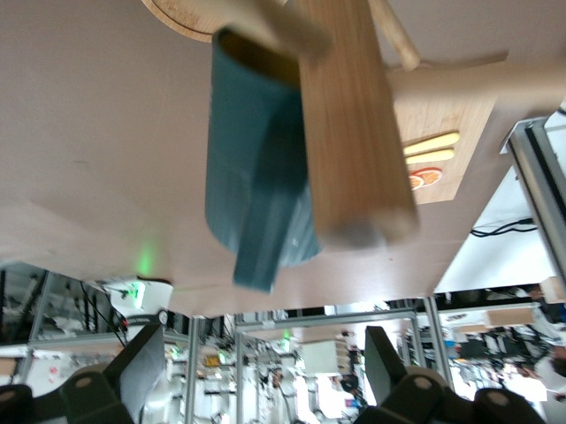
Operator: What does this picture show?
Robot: It shows a robot gripper's view of a table with a dark teal container and wooden items, with a busy workshop-like room in the background.
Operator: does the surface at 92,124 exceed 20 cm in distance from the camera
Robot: Yep.
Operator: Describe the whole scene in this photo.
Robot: The view looks upside down, with a pale brown tabletop across the upper part holding a dark teal mug-like container, wooden pieces and a wooden board with yellow sticks and orange slices on it. Two dark gripper fingers reach in from the bottom edge. Behind them is a cluttered, brightly lit workspace with metal frames, cables and equipment.
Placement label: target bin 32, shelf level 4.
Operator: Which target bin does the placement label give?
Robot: The label gives target bin 32.
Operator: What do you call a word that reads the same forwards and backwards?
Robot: A word that reads the same in both directions is called a palindrome.
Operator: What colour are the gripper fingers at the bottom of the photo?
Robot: Black or dark grey.
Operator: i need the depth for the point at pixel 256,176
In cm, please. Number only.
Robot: 11.6
